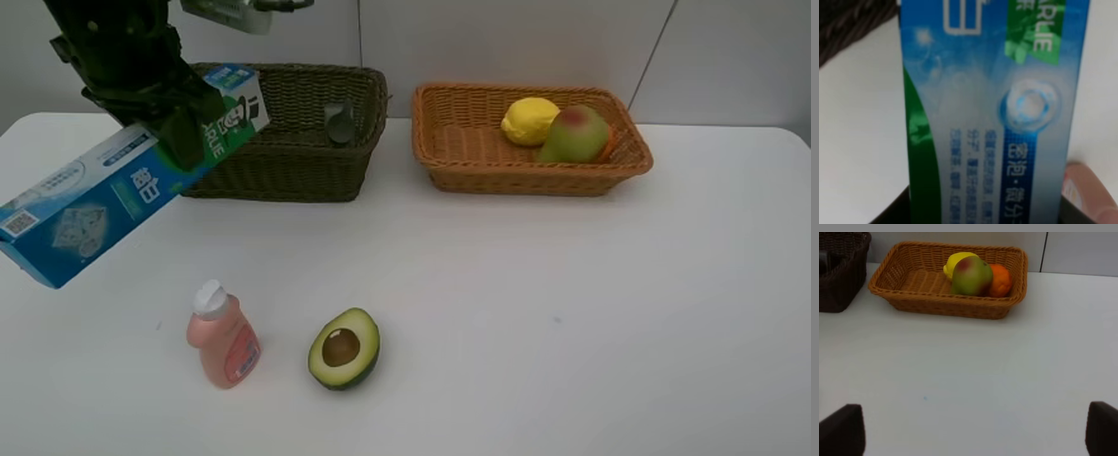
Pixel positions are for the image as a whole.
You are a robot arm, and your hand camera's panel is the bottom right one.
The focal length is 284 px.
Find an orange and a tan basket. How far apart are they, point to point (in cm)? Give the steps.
Orange: at (1001, 280), depth ≈ 56.4 cm
Tan basket: at (913, 302), depth ≈ 55.3 cm
Difference across the image ≈ 17.9 cm
Depth difference = 56.4 - 55.3 = 1.1 cm
Distance = √(difference across the image² + depth difference²) = √(17.9² + 1.1²) = 17.9 cm
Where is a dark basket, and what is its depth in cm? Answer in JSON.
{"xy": [842, 279], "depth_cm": 55.8}
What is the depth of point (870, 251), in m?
0.713
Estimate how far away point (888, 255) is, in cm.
62.8
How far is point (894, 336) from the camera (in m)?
0.545
